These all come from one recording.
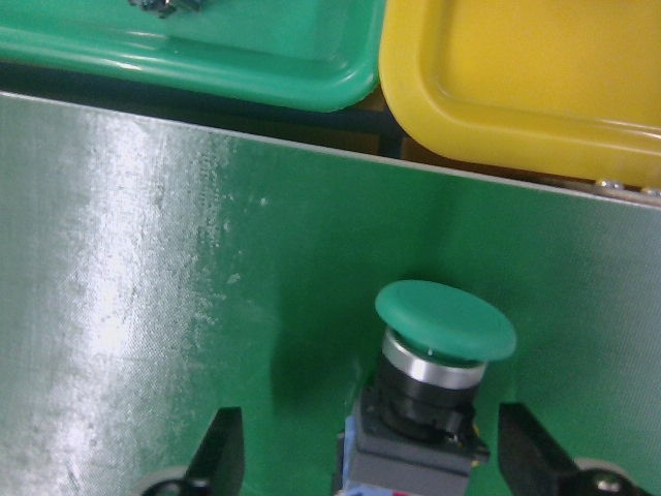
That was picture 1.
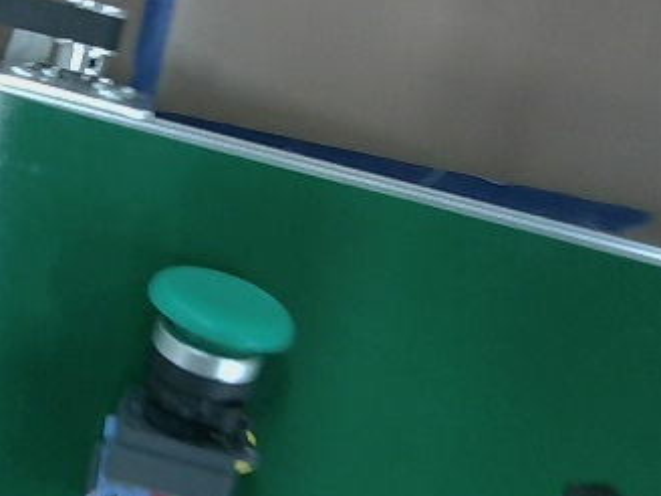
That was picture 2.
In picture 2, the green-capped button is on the left.
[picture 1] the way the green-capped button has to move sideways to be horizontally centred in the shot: left.
